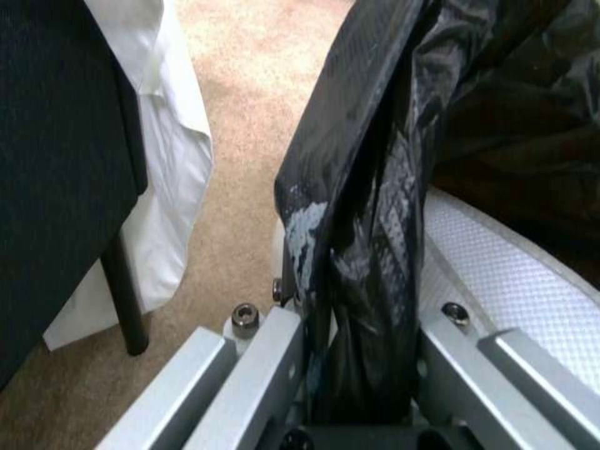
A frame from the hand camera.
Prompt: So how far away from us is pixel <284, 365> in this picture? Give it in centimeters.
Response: Estimated at 7.9 cm.

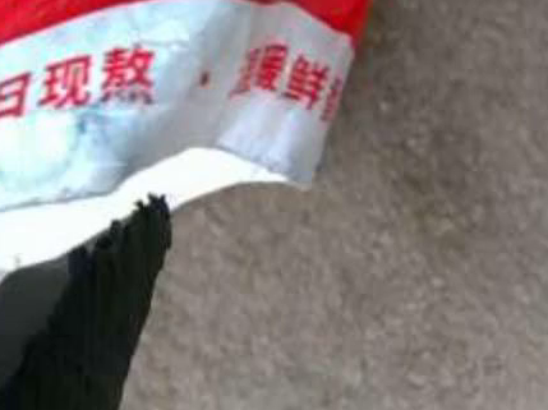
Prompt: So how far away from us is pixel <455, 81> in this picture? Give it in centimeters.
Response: Estimated at 14.3 cm.

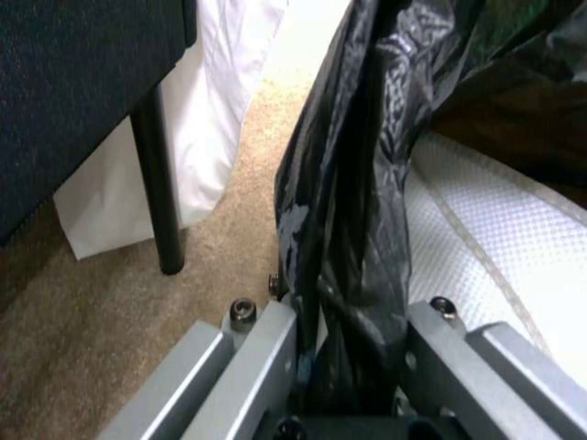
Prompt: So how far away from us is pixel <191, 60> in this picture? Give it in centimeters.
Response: Estimated at 23.3 cm.

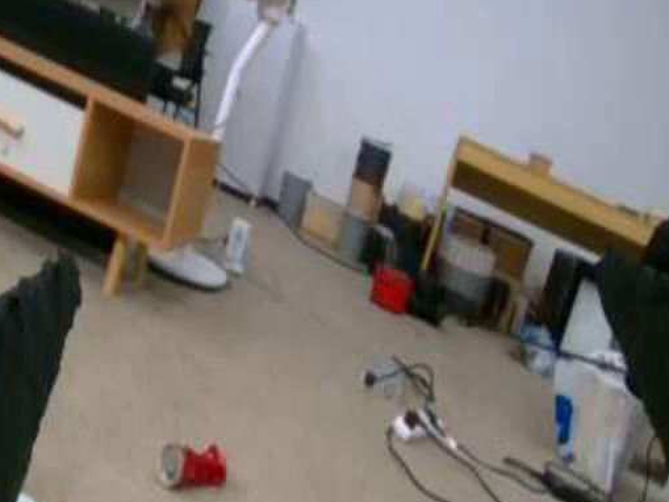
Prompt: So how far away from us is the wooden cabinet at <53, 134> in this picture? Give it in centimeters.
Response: Estimated at 170.6 cm.

